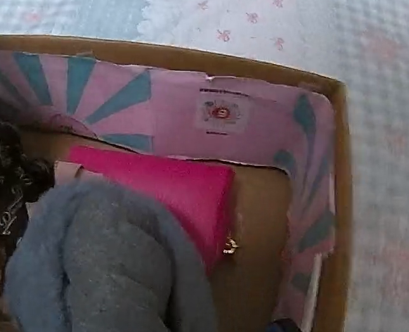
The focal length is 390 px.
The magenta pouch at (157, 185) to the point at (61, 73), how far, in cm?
roughly 8.3 cm
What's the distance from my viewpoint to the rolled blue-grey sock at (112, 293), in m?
0.116 m.
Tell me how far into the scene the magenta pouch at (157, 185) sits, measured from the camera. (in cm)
I'd say 21.7 cm.
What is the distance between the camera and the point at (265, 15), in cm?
33.6 cm.
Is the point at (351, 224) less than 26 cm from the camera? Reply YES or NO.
YES.
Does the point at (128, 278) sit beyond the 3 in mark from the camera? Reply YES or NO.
YES.
